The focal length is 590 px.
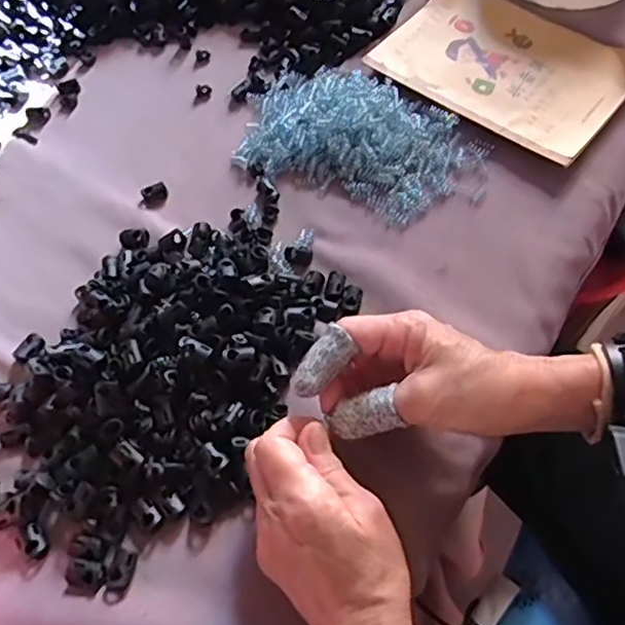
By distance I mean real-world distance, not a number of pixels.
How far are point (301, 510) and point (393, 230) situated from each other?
22.4cm

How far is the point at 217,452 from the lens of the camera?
36.7cm

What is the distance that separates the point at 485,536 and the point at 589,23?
1.980 feet

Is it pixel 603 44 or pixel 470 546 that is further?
pixel 470 546

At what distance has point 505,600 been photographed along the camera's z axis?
468mm

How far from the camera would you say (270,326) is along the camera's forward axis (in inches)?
15.50

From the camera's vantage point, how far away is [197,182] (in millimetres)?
485

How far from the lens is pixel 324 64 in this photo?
53.0 centimetres

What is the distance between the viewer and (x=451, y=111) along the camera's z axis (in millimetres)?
477

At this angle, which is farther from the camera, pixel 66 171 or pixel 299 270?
pixel 66 171

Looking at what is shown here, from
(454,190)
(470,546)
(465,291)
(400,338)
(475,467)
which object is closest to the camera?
(400,338)

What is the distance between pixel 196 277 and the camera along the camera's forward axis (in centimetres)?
40.6

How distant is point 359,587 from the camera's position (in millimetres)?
297

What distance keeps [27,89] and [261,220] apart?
0.912 feet

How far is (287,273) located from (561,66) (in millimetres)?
308

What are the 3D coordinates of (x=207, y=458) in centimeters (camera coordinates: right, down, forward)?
(-6.0, 8.3, 36.5)

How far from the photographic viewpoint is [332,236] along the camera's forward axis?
17.69 inches

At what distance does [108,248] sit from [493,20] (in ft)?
1.321

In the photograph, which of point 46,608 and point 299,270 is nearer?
point 46,608

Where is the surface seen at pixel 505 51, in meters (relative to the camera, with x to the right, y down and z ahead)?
(0.178, -0.240, 0.507)

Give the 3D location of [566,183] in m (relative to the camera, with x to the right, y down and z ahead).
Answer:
(0.203, -0.103, 0.444)

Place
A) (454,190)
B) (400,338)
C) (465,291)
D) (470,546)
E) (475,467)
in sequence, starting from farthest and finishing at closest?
(470,546) > (454,190) > (465,291) > (475,467) > (400,338)

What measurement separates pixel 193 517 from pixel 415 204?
264mm
